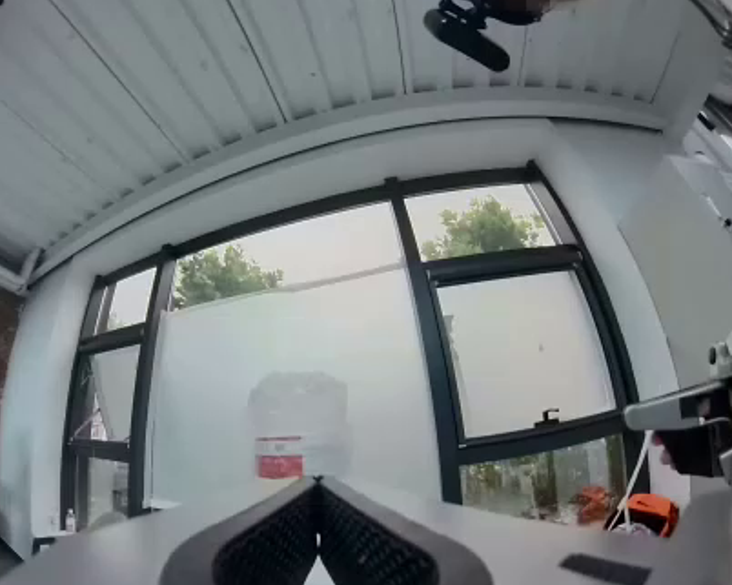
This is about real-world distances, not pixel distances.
spatial distance the point at (224,192) to the point at (164,405)	4.3 feet
distance the point at (62,283) to the point at (386,170)	8.4 feet
the point at (203,277) to the point at (394,277) dist	4.0 feet
more distant of the point at (164,405) / the point at (62,283)	The point at (62,283)
